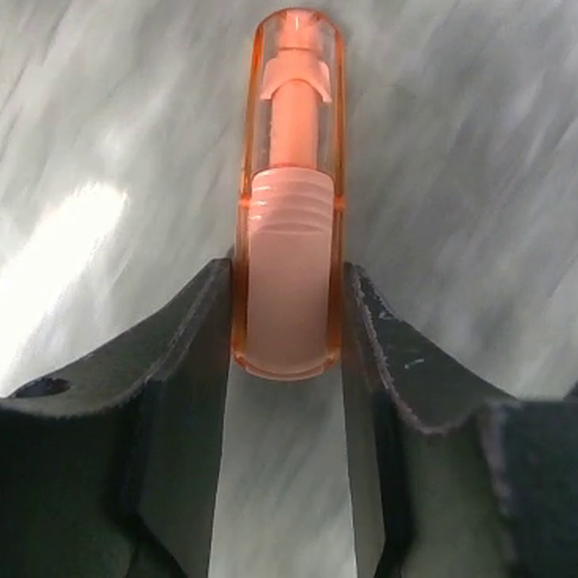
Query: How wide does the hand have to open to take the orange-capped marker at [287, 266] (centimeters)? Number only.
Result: 2.5
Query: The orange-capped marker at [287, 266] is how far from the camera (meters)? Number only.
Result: 0.140
